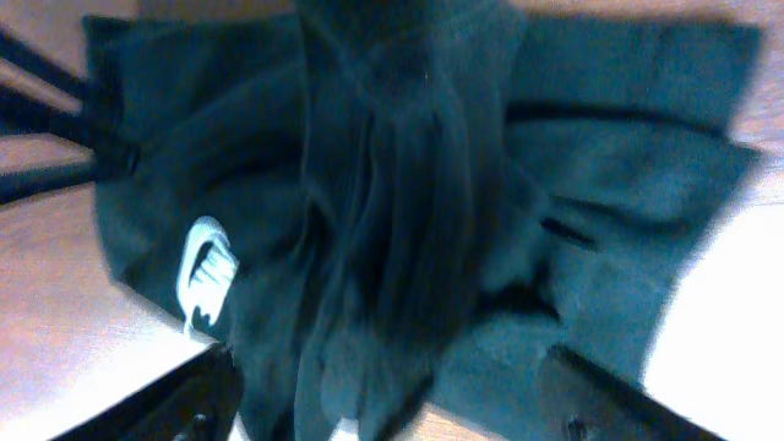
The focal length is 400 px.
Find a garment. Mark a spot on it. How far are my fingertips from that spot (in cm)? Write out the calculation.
Where the fingertips would meet: pixel (387, 365), depth ≈ 9.5 cm
Garment: pixel (523, 218), depth ≈ 13.9 cm
Ahead = object depth − fingertip depth = 13.9 − 9.5 = 4.4 cm
Right of the fingertips ≈ 4.8 cm
Down from the fingertips ≈ -3.5 cm
Straight-line distance = √(ahead² + right² + down²) = √(4.4² + 4.8² + (-3.5)²) = 7.4 cm
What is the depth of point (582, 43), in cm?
13.0
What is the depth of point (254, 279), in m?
0.151
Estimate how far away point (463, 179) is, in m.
0.134
